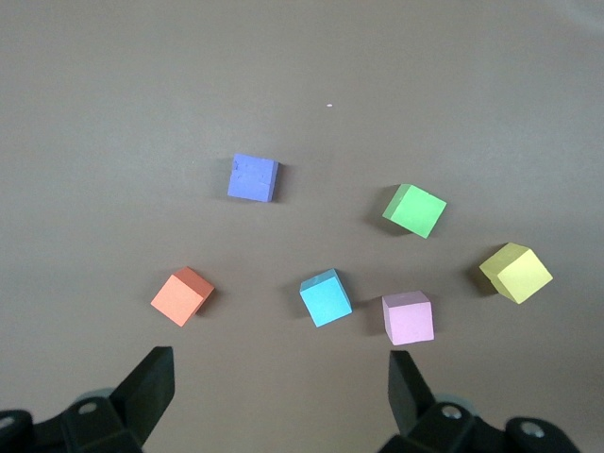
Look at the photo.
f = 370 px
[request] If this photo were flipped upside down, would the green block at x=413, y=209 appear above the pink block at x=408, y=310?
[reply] No.
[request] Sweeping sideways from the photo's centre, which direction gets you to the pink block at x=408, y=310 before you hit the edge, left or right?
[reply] Right.
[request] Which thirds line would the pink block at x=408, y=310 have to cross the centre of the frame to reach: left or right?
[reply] Left.
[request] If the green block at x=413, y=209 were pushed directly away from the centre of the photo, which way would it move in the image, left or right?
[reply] Right.
